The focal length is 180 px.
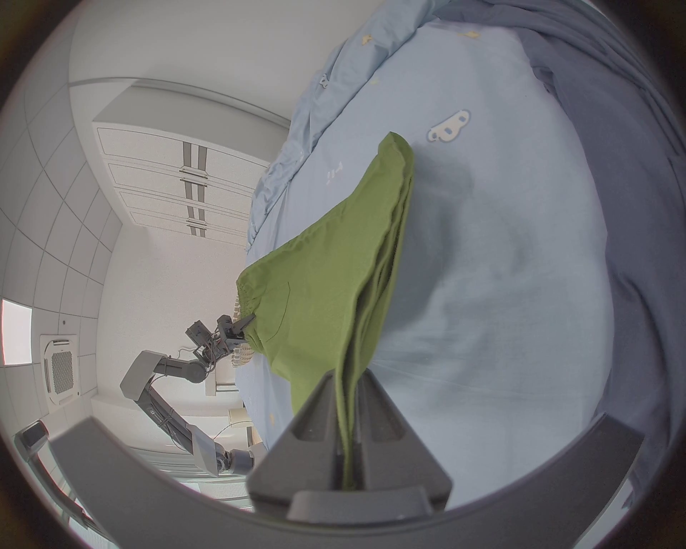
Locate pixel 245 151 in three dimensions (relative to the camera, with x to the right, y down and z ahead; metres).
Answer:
(-0.661, -0.849, 1.030)

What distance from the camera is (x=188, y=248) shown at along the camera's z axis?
2121 millimetres

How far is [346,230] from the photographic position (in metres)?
0.217

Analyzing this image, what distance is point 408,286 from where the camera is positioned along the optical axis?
0.163 meters

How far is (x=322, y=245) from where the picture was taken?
0.261m

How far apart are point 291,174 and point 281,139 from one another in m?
1.020

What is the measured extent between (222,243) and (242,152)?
1.740 metres

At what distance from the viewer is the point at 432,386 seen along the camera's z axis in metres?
0.124

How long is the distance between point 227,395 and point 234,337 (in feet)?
11.233

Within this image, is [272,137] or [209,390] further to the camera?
[209,390]

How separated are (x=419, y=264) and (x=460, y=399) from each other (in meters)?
0.113

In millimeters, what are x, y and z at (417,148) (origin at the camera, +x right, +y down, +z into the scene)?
(85, -142, 174)

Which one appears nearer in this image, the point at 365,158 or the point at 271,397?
the point at 365,158

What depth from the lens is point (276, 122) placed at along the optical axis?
1.231m

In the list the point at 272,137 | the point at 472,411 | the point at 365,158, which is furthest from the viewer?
the point at 272,137

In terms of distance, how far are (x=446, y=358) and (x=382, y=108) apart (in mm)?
356

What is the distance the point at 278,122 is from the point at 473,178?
1758mm

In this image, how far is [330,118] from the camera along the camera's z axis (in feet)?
1.309

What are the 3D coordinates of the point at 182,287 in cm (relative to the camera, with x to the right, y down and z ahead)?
(-233.9, 17.4, 219.9)

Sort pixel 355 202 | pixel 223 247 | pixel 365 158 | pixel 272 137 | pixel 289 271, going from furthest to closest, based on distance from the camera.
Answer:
pixel 223 247
pixel 272 137
pixel 289 271
pixel 365 158
pixel 355 202

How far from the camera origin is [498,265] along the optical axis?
103 mm

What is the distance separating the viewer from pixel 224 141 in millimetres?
945

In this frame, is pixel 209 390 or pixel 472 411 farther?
pixel 209 390
